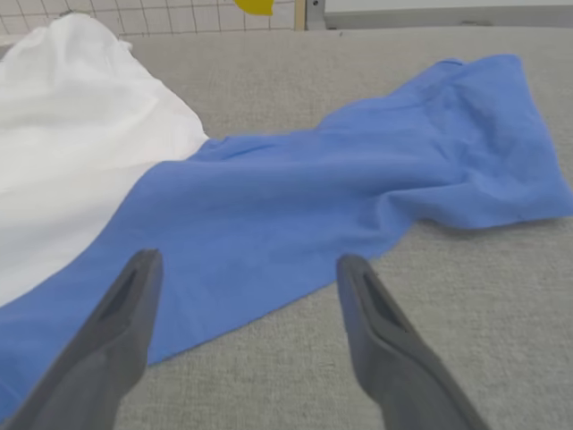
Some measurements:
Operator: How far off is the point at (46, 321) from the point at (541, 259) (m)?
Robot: 0.235 metres
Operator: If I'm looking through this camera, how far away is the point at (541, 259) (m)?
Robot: 0.229 metres
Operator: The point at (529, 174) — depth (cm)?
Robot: 24.0 centimetres
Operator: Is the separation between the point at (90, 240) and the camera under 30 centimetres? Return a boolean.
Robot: True
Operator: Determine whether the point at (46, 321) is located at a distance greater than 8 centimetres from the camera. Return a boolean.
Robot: True
